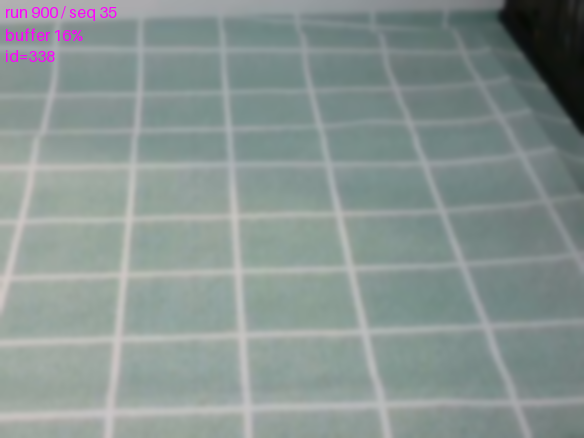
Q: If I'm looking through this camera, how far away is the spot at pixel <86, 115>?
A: 49.3 cm
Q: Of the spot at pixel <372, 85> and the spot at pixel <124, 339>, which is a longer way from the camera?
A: the spot at pixel <372, 85>
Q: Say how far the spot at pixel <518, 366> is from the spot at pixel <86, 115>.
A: 27.1 cm
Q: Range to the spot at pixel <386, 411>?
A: 33.0 cm
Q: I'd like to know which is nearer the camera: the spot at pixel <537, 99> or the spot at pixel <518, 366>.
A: the spot at pixel <518, 366>
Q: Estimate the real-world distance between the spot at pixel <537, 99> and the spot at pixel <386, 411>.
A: 25.9 cm
